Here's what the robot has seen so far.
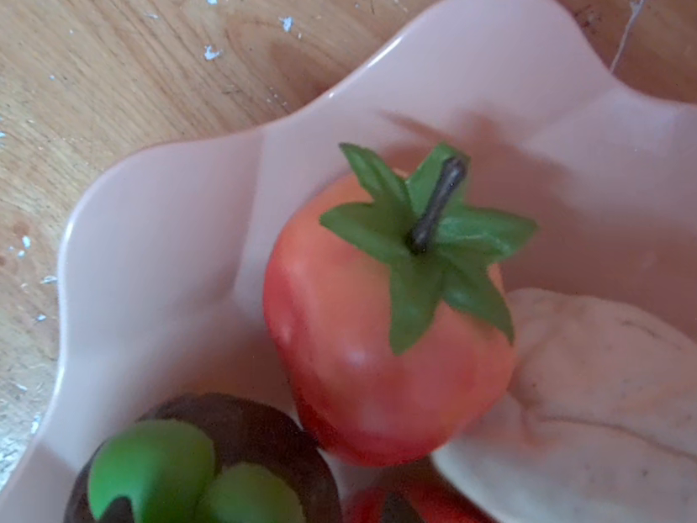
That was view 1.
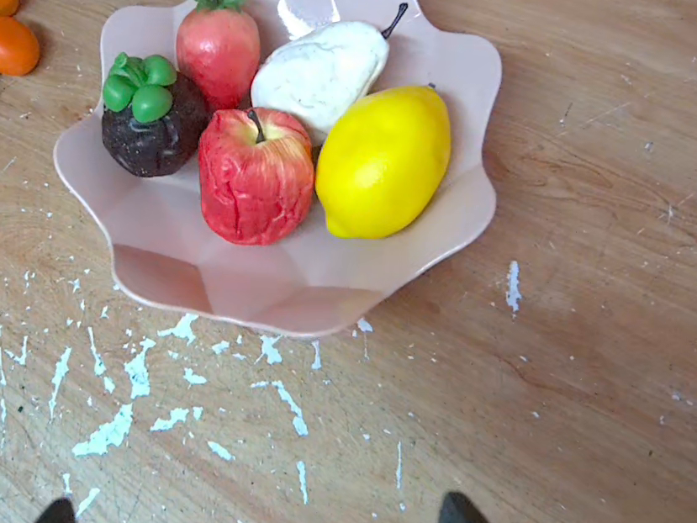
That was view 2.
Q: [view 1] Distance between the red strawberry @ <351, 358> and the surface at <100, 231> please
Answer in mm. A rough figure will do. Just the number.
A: 60
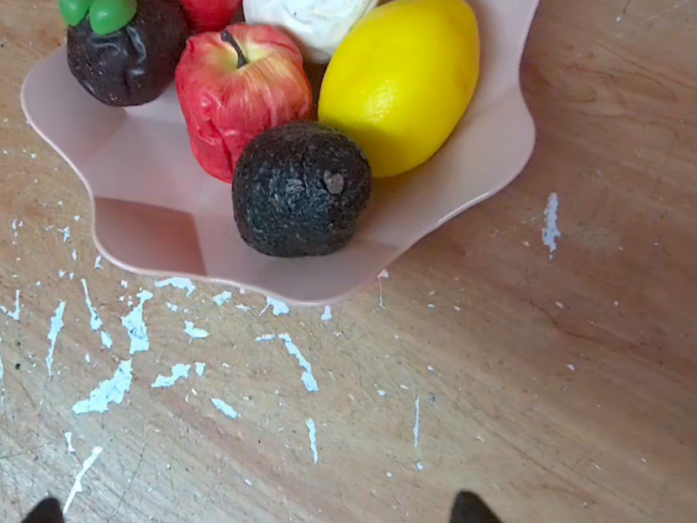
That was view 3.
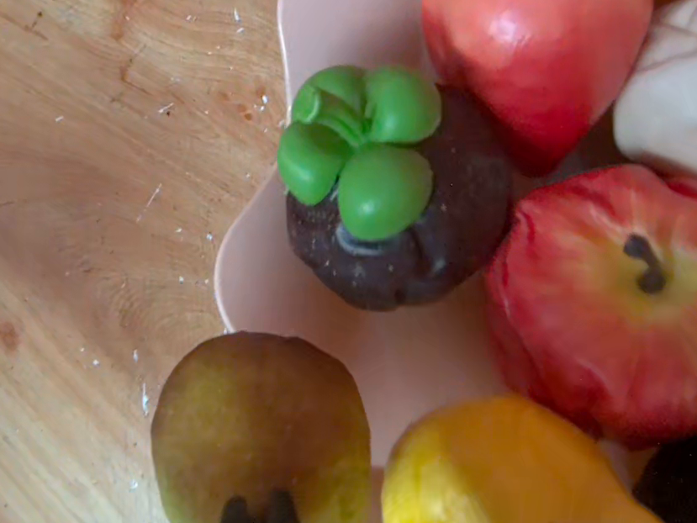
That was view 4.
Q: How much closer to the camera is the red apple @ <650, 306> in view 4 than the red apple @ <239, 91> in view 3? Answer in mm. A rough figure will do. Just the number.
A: 106
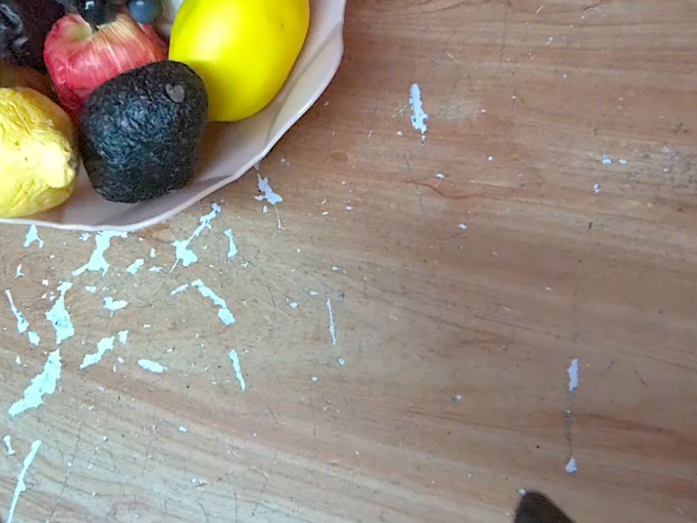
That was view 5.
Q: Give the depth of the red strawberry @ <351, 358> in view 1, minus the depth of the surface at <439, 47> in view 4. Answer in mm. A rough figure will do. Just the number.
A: -44
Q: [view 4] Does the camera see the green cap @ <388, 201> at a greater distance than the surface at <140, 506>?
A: no
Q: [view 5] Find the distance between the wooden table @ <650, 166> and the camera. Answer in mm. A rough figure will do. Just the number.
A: 283
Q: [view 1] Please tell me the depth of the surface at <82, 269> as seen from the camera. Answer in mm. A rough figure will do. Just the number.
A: 120
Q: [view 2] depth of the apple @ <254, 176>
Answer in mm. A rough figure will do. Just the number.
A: 294
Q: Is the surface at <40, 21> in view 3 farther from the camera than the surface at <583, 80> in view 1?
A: yes
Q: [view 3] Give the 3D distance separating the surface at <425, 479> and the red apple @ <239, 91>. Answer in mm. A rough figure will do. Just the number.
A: 192
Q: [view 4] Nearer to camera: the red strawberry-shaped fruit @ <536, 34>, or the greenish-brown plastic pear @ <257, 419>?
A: greenish-brown plastic pear
